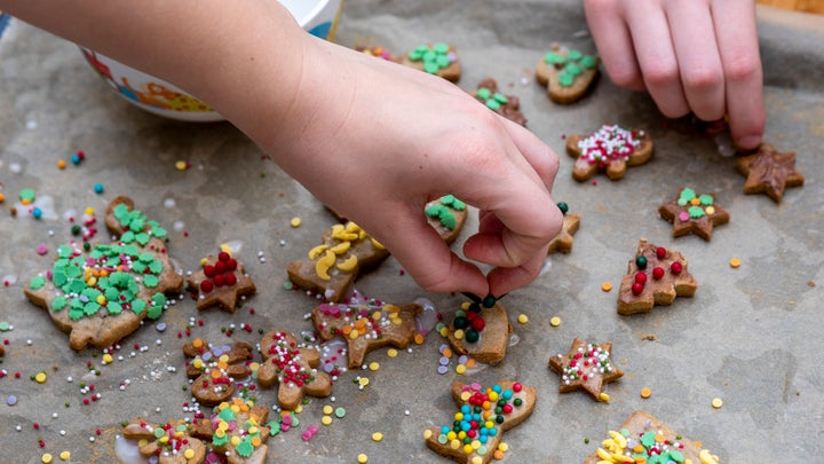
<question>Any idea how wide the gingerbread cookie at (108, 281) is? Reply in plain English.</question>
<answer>It measures about 2.0 inches.</answer>
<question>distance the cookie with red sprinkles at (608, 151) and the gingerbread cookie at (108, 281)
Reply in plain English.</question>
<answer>It's about 7.5 inches.</answer>
